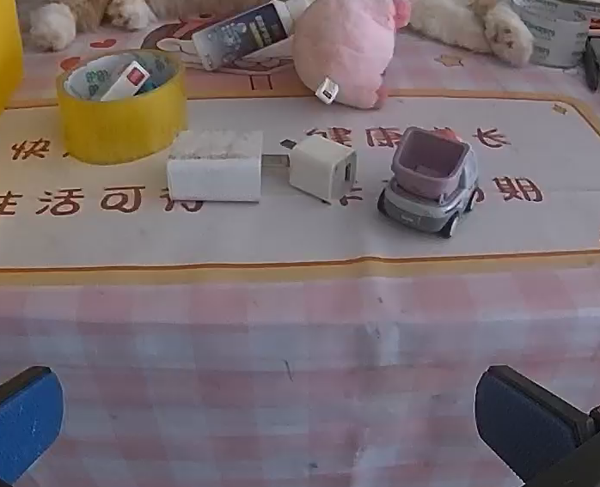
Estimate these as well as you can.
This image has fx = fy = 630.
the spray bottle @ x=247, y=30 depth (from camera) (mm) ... 467
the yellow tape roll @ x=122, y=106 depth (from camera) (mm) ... 360
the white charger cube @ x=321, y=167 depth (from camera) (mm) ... 342
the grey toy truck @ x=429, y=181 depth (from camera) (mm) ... 310
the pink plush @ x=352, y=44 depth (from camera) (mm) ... 407
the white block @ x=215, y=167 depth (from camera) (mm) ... 334
